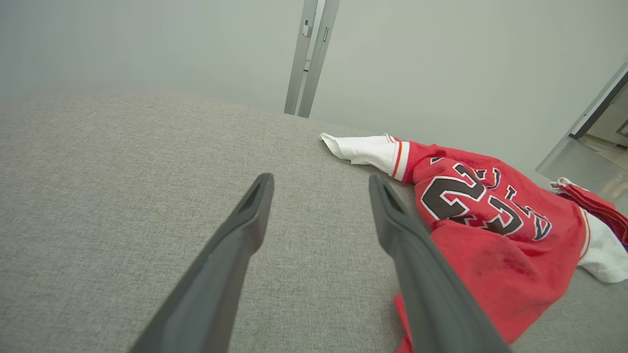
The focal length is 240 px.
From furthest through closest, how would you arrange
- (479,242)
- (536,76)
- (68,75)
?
(536,76) → (68,75) → (479,242)

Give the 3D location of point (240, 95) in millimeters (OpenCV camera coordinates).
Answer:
(-212, -212, 691)

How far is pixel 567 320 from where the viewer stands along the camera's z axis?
0.215m

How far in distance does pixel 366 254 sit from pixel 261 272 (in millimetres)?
94

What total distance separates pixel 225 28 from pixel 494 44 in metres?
0.735

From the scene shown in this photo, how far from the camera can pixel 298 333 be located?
0.158 meters

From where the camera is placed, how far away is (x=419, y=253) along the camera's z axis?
67 millimetres

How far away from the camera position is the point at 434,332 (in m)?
0.053

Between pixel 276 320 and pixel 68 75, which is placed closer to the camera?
pixel 276 320

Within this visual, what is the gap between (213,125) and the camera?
1.078 ft

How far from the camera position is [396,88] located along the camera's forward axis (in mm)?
714

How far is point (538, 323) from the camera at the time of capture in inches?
8.08

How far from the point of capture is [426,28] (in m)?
0.625

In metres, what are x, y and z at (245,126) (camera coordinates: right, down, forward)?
(-0.099, -0.062, 0.348)

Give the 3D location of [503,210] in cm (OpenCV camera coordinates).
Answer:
(18.7, 4.1, 23.1)

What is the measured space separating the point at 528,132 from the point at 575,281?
793mm

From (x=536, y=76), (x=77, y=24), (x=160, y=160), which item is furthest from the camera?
(x=536, y=76)

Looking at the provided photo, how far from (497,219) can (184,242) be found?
27.8 cm

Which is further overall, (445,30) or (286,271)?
(445,30)

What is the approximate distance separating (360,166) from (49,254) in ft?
1.017

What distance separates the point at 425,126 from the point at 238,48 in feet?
2.042

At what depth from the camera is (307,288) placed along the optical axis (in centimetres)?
18.1

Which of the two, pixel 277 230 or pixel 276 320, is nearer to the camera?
pixel 276 320
